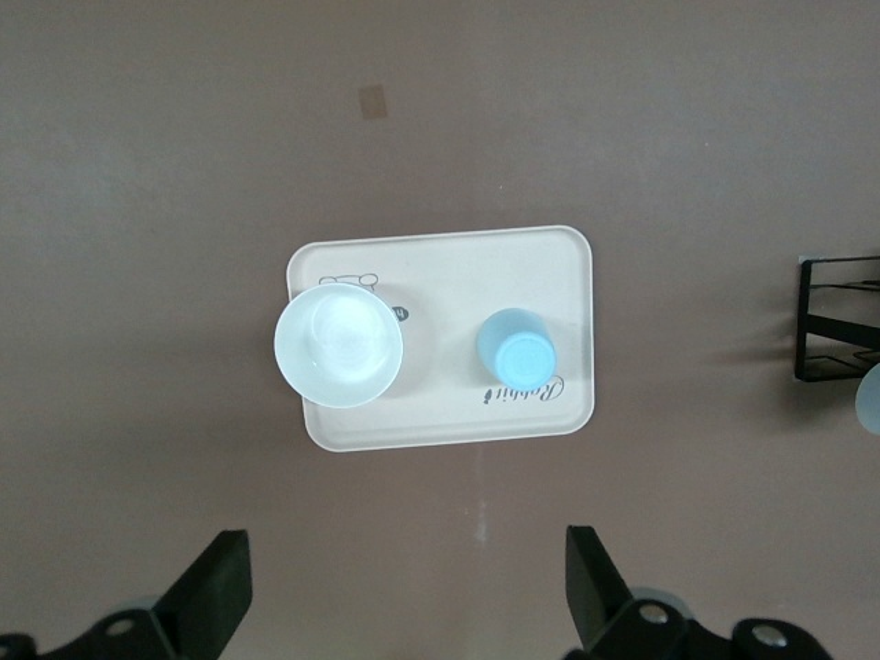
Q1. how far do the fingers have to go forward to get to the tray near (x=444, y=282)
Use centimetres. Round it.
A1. 39 centimetres from the fingertips.

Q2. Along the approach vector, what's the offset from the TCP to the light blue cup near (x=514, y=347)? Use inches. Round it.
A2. That'd be 12 inches.

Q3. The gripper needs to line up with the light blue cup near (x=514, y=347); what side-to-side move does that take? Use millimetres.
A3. Probably 71 millimetres to the right.

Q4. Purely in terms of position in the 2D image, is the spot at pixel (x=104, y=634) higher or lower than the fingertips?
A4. In the 2D image, the spot at pixel (x=104, y=634) appears lower than the fingertips.

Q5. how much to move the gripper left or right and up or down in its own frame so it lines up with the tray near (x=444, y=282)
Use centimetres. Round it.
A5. It's 1 centimetre to the right and 8 centimetres up in the gripper's frame.

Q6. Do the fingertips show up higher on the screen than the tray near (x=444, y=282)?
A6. No.

